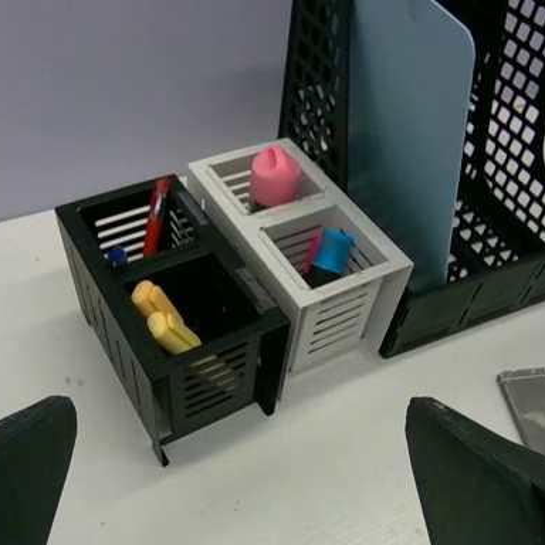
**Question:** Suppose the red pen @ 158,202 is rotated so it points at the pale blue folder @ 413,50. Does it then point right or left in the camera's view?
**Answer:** Right

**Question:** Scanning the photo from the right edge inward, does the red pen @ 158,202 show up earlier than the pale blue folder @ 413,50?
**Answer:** No

